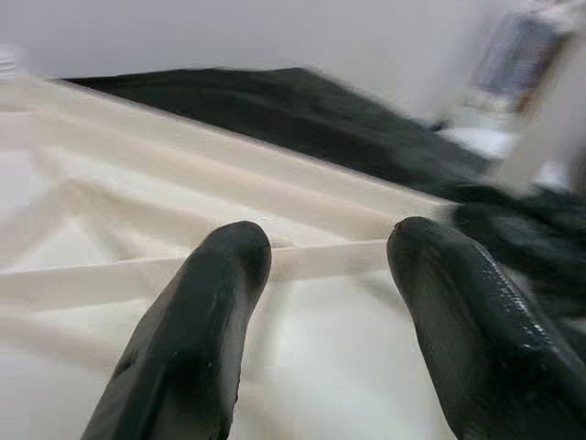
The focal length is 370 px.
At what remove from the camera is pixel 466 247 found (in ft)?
0.243

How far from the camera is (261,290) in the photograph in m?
0.101

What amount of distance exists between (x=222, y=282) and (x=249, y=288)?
18 millimetres

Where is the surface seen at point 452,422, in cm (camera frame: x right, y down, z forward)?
(2.9, 3.8, 6.9)

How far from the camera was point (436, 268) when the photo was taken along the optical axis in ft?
0.244

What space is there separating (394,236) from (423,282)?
23 millimetres

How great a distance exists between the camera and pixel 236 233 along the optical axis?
90 millimetres

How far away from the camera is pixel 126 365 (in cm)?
6.0

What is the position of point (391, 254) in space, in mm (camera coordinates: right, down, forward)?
(26, 9, 102)

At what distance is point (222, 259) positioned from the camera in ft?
0.242

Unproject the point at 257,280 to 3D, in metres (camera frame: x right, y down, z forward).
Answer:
(-0.009, 0.015, 0.091)

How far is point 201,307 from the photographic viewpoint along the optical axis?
0.061m

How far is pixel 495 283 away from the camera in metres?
0.064

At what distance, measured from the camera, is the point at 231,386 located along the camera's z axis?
2.67 inches
